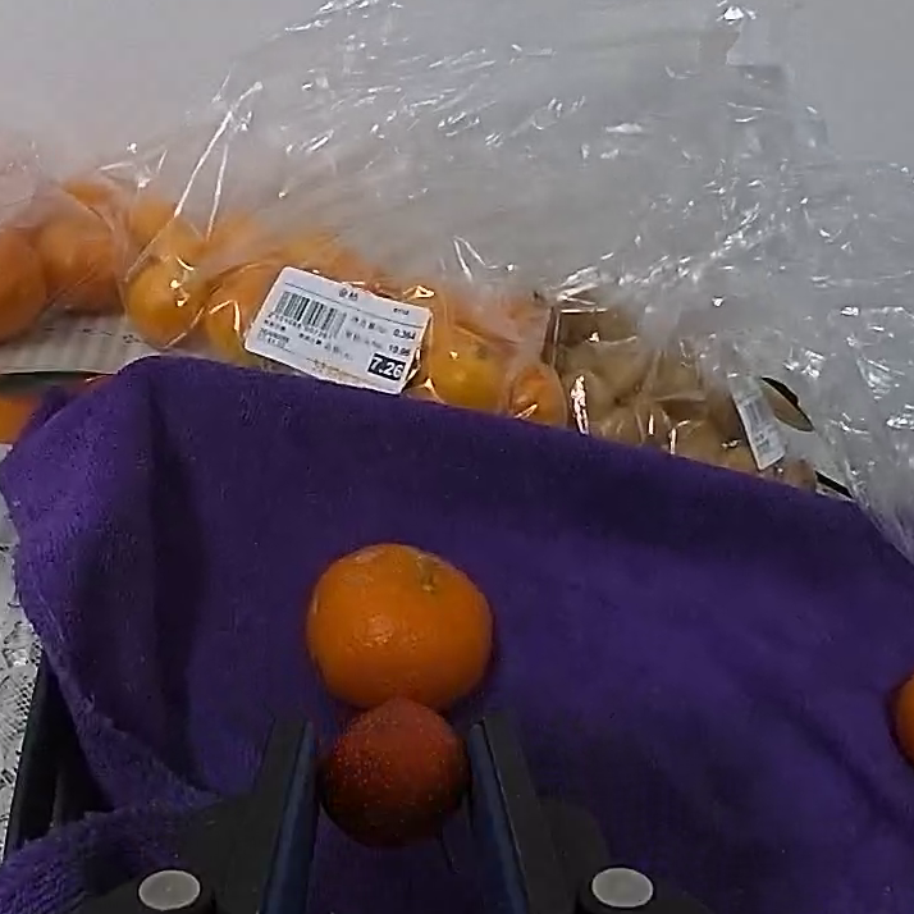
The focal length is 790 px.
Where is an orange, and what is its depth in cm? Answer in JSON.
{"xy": [392, 624], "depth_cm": 16.3}
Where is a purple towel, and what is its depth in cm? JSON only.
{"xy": [705, 641], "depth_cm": 23.3}
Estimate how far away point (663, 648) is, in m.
0.225
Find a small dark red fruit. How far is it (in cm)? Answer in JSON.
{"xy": [392, 773], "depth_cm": 10.9}
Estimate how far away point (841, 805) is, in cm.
19.4
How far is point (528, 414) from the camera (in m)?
0.281
